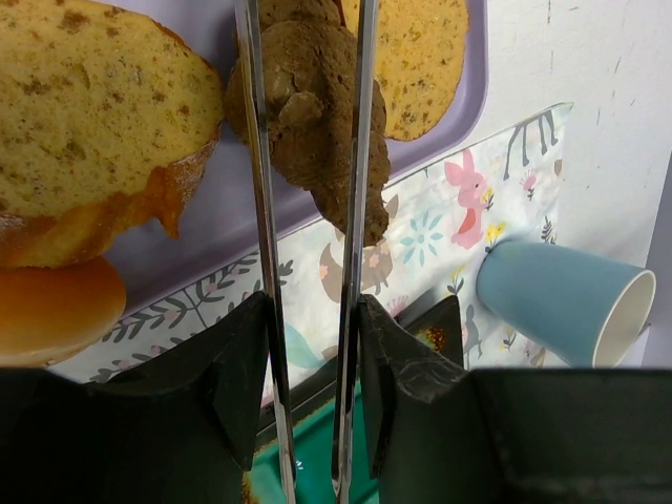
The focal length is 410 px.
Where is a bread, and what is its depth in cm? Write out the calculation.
Position in the image: (57, 312)
Edges: (55, 270), (66, 358)
Span in the image = sqrt((66 - 55)^2 + (358 - 270)^2) = 89 px
Physical span: about 3.0 cm
Distance from the camera = focal length * physical span / span in the image = 410 * 3.0 / 89 = 13.8 cm
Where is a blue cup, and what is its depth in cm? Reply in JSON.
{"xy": [580, 303], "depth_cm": 27.6}
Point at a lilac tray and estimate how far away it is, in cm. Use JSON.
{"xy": [158, 265], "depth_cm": 18.7}
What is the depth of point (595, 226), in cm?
44.4
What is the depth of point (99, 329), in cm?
14.3
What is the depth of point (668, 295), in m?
0.630
